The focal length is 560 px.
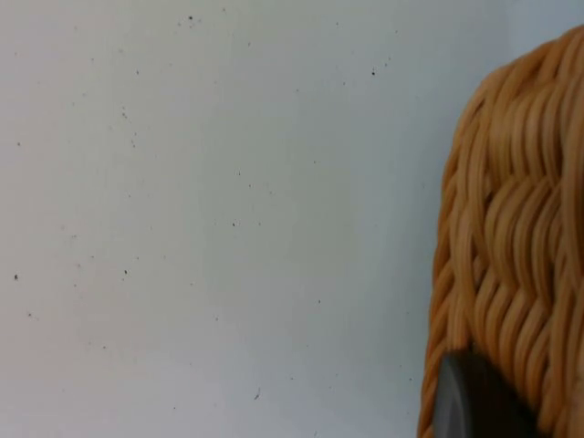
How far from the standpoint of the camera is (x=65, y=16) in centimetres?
20.2

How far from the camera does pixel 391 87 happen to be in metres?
0.28

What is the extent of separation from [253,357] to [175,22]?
146 mm

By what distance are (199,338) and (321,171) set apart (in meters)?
0.09

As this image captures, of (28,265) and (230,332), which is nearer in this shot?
(28,265)

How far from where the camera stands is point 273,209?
251mm

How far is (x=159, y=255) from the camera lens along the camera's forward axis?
230 millimetres

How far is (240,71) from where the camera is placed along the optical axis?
235 millimetres

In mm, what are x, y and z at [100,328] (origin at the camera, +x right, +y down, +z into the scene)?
(-76, 39, 221)

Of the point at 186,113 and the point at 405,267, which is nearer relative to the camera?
the point at 186,113

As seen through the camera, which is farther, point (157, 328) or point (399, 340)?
point (399, 340)

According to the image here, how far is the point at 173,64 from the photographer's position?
8.79 inches

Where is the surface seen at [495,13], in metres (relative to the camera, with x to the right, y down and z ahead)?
(0.110, -0.119, 0.312)

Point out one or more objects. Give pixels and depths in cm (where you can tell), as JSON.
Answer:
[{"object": "table", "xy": [211, 210], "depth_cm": 23.9}, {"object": "basket", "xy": [511, 265]}]

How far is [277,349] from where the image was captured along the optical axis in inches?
10.30

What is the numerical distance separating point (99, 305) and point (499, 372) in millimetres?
163

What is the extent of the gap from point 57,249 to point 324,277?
12.0cm

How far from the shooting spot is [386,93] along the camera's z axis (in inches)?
10.86
